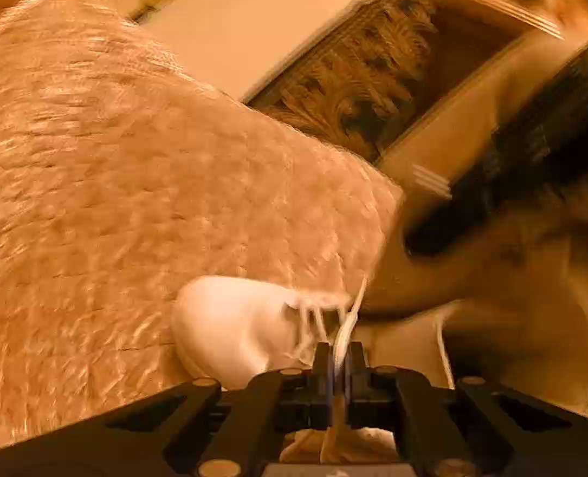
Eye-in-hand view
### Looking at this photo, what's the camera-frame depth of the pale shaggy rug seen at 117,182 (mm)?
About 427 millimeters.

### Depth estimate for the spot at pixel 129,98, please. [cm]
Maybe 48.6 centimeters.

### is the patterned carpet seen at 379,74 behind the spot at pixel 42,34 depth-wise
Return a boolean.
true

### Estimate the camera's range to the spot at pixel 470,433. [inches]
Depth: 2.8 inches.

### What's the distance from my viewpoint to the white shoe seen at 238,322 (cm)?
Maybe 27.3 centimeters.

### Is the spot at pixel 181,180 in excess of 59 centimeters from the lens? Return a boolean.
false

